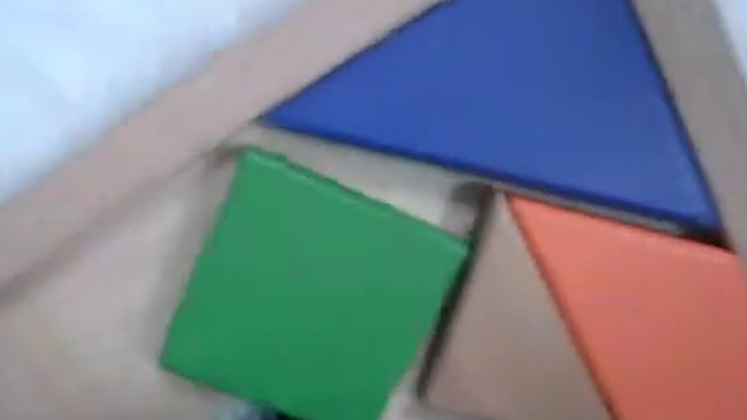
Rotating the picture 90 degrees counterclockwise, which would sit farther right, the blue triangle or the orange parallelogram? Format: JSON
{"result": "the orange parallelogram"}

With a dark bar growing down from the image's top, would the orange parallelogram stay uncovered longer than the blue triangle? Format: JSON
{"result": "yes"}

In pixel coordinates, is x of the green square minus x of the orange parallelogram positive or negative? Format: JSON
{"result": "negative"}

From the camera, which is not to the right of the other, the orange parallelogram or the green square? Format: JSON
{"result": "the green square"}

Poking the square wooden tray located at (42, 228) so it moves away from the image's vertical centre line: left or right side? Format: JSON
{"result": "right"}

